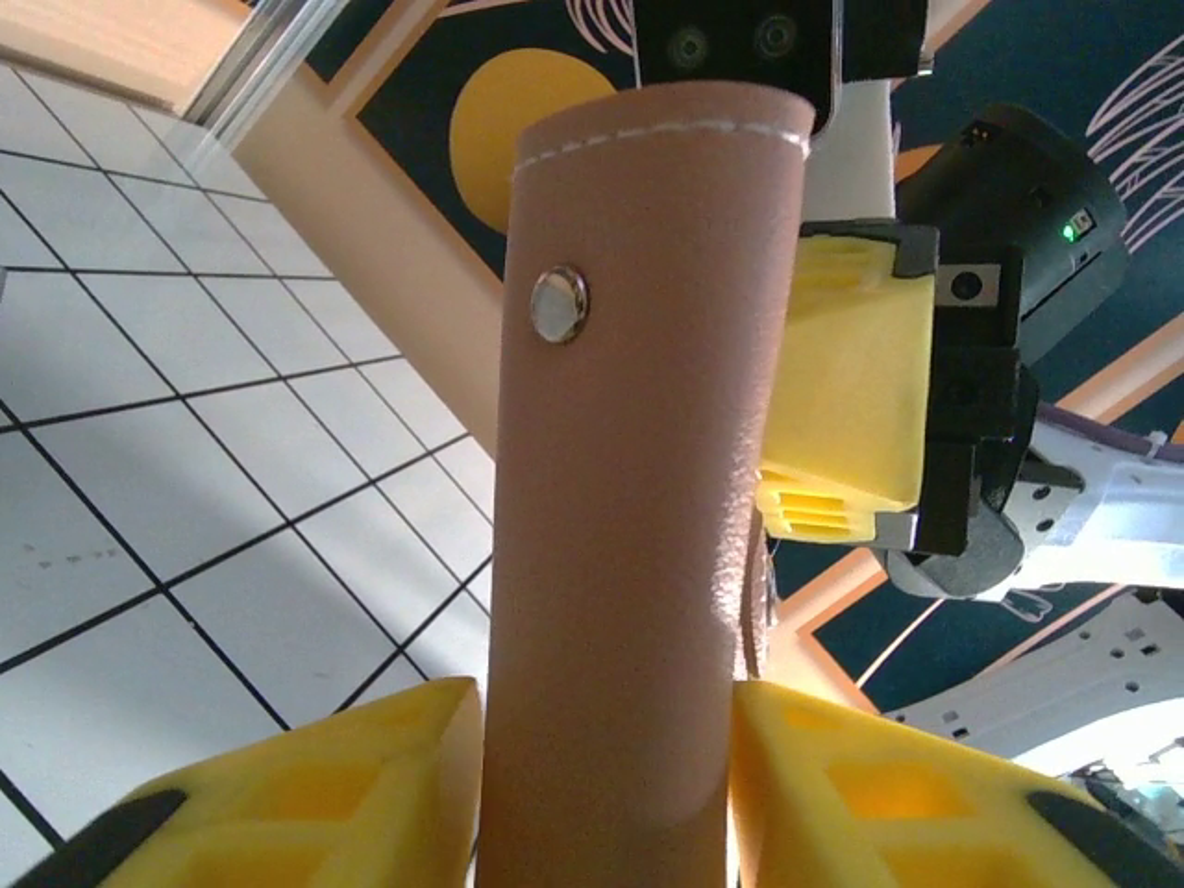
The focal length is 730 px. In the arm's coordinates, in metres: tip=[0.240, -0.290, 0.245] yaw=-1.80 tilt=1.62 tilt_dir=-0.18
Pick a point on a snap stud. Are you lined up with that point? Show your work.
Snap stud: pixel (559, 306)
Spot straight below the gripper: (599, 714)
Offset right in the image ≈ -0.040 m
Offset up in the image ≈ 0.001 m
Image right, in the arm's axes = (cos(yaw), sin(yaw)) = (cos(-1.80), sin(-1.80)) = (-0.227, -0.974)
Image up, in the arm's axes = (-sin(yaw), cos(yaw)) = (0.974, -0.227)
Move = offset right * image right + offset up * image up = -0.040 * (-0.227, -0.974) + 0.001 * (0.974, -0.227) = (0.010, 0.039) m
Target = tip + move = (0.240, -0.290) + (0.010, 0.039) = (0.250, -0.251) m
Length of the move = sqrt(0.010^2 + 0.039^2) = 0.040 m
Lined up (within 0.02 m)? 0.040 >= 0.02, so no
